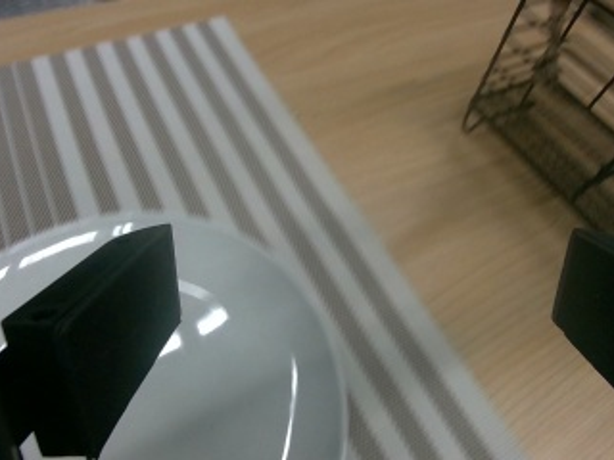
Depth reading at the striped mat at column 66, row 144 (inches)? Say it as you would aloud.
Eleven inches.

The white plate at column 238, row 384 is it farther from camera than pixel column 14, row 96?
No.

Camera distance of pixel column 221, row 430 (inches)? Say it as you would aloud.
Eight inches.

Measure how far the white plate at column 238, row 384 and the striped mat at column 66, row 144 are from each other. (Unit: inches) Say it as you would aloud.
Eight inches.

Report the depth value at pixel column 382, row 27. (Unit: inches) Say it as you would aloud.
Fourteen inches.

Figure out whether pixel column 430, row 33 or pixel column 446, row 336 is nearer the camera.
Pixel column 446, row 336.

